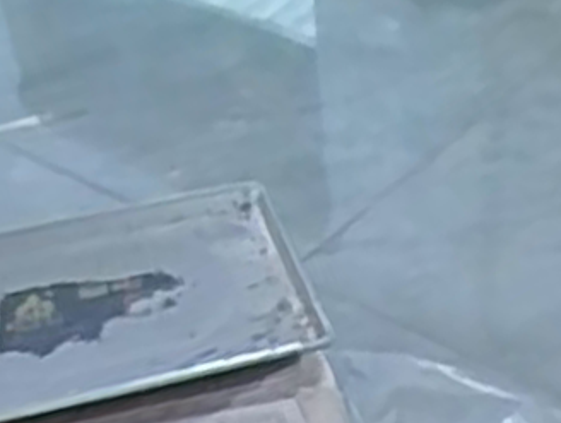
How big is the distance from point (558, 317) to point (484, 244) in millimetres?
137

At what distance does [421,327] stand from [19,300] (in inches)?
13.90

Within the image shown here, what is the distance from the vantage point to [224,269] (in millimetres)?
1067

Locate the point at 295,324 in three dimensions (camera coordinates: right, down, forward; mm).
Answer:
(12, 91, 989)

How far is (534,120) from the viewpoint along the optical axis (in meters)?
1.45

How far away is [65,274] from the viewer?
3.668ft

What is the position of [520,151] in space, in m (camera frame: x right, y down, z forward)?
(0.269, -0.067, 1.367)

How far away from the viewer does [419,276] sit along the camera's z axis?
1193mm

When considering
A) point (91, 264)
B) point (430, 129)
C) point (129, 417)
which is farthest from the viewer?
point (430, 129)

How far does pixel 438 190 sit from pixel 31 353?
508mm

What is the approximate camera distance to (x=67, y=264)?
1117mm

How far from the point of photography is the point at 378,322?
1117 mm

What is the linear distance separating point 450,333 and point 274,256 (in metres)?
0.18

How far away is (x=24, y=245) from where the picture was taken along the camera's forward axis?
112.2 centimetres

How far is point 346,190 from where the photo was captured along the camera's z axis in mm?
1379

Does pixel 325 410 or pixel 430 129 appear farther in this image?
pixel 430 129

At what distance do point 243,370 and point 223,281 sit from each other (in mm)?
117

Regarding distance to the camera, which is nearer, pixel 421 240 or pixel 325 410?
pixel 325 410

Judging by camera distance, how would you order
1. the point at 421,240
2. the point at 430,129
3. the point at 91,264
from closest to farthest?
the point at 91,264 → the point at 421,240 → the point at 430,129

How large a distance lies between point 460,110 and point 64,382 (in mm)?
706

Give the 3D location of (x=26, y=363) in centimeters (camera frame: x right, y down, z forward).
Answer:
(-20.1, 12.1, 98.4)

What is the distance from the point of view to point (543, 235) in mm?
1225

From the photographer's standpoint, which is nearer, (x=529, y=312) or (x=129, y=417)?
(x=129, y=417)
